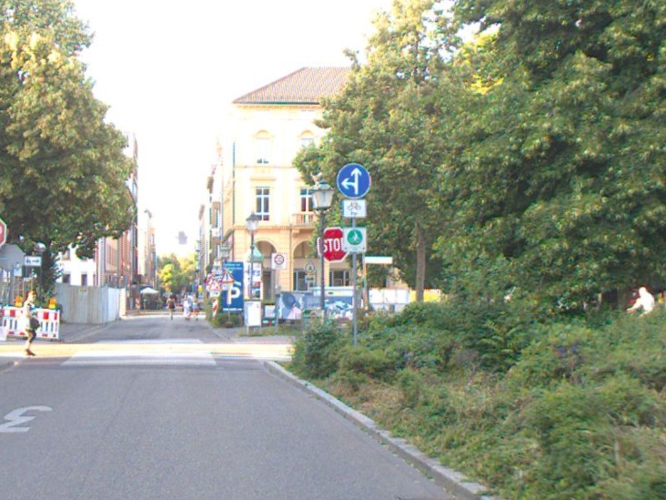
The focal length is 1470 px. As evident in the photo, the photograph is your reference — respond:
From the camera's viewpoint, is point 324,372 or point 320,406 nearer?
point 320,406

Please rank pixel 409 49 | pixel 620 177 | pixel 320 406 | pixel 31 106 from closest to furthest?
pixel 320 406
pixel 620 177
pixel 31 106
pixel 409 49

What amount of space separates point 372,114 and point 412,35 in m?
4.11

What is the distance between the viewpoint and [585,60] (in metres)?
25.1

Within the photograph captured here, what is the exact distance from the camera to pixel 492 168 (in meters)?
25.6

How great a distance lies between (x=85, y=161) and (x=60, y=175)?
45.9 inches

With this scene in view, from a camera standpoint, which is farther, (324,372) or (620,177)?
(324,372)

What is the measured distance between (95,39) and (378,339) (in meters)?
35.0

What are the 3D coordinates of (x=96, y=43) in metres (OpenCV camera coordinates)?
(-9.49, -7.90, 58.71)

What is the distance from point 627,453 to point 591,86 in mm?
16056

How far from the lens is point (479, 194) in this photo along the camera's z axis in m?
27.1

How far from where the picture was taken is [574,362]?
55.7 ft

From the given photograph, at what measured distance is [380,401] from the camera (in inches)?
809

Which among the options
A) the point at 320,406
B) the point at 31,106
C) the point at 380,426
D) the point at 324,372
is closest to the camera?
the point at 380,426

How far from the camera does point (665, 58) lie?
25764 mm

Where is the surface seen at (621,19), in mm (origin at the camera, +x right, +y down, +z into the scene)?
(4980, -3805, 26032)

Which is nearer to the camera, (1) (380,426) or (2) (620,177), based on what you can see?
(1) (380,426)

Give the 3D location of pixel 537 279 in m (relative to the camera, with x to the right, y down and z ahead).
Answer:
(3.42, 0.47, 25.05)

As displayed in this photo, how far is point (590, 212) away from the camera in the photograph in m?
24.1

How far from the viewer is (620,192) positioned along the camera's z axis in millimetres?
24895

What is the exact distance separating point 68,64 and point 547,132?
99.9 ft

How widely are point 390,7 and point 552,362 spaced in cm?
5107

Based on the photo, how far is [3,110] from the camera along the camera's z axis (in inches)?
2256
